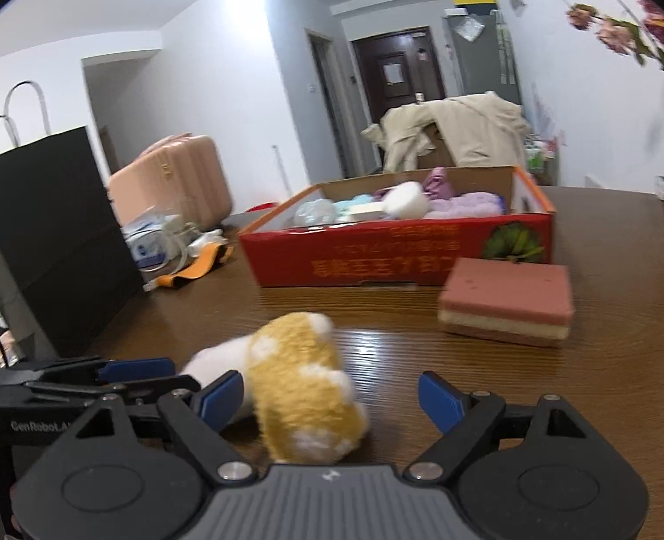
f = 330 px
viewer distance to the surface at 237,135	112.8 inches
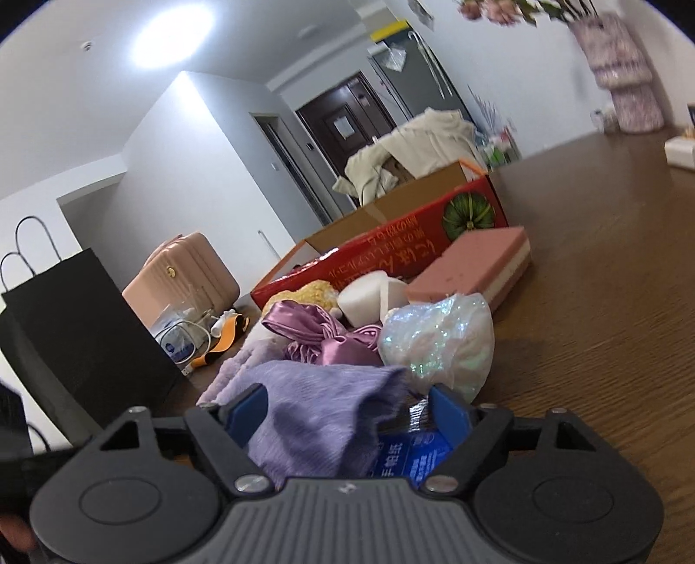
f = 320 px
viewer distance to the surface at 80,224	127.6 inches
